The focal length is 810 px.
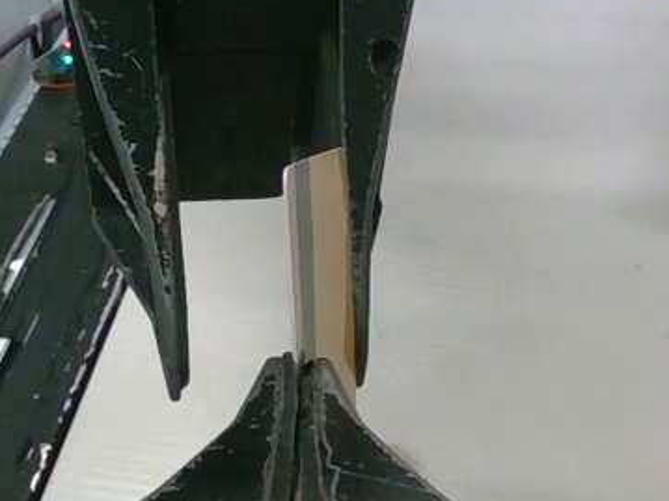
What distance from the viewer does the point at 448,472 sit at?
360 mm

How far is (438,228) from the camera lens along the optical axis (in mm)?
448

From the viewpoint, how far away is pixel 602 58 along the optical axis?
522mm

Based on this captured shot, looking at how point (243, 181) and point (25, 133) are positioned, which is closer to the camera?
point (243, 181)

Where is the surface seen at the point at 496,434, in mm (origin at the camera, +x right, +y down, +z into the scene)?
(74, 85, 369)

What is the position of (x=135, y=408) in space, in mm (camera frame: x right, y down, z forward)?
(-99, 79, 393)

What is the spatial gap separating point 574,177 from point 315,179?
0.341 m

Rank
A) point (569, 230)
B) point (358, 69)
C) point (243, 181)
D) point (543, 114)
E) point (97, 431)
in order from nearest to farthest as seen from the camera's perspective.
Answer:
point (358, 69)
point (243, 181)
point (97, 431)
point (569, 230)
point (543, 114)

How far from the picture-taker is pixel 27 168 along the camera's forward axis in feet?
1.644

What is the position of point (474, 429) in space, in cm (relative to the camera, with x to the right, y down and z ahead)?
(6.4, 8.3, 37.2)

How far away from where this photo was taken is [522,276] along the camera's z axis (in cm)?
42.3

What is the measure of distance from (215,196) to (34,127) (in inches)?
12.79

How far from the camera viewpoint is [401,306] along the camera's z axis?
1.368 feet

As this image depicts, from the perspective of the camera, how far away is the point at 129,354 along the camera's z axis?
0.413 m

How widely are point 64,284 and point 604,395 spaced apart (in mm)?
289

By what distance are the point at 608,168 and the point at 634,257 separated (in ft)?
0.213

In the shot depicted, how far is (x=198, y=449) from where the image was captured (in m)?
0.377

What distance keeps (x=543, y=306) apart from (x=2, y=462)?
278mm

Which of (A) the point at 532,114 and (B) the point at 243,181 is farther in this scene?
(A) the point at 532,114

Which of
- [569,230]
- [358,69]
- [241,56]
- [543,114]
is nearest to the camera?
[358,69]

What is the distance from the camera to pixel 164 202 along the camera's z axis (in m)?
0.189

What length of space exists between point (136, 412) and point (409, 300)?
5.85 inches

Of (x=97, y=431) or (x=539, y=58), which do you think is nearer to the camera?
(x=97, y=431)
